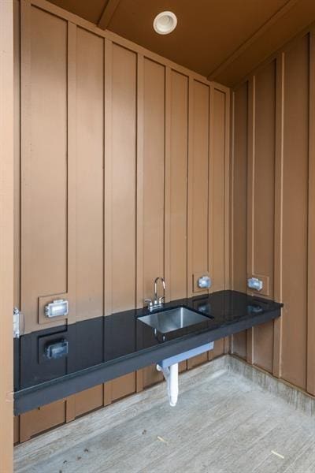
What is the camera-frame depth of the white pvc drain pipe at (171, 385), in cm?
194.4
